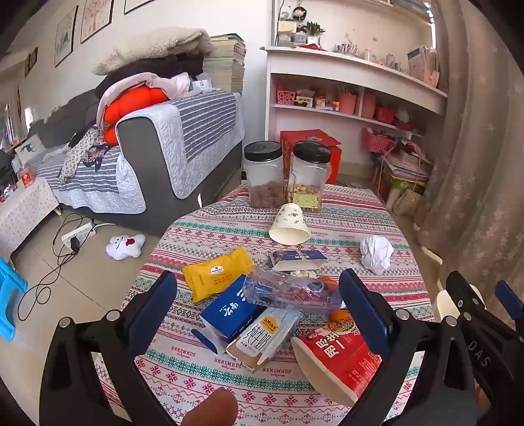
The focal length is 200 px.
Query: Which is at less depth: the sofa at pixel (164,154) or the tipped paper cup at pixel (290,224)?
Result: tipped paper cup
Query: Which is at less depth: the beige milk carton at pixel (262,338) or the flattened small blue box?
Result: beige milk carton
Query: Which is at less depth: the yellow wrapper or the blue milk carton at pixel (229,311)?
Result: blue milk carton
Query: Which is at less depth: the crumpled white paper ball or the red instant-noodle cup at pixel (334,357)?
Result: red instant-noodle cup
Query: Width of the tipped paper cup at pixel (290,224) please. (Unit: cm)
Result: 8.0
